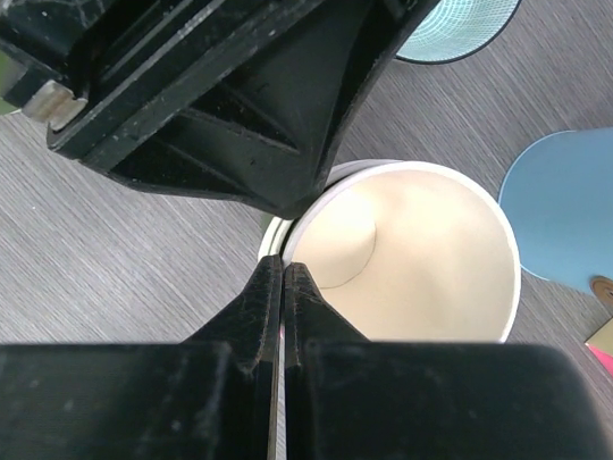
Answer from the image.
Say which is nearer to the lens: point (103,126) or point (595,31). Point (103,126).
Let me know the depth of point (206,231). Answer in millimeters. Approximately 282 millimeters.
I need to know which is nearer the camera, point (612,335) or point (250,176). Point (250,176).
Check whether the distance from the camera to point (523,152) is below 200 millimeters. No.
I'd like the distance from the camera to point (481,269). Answer in millimeters. Approximately 171 millimeters.
I need the actual distance from point (612,335) to point (103,126), not the on-screen one. Answer in millimeters. Approximately 363 millimeters.
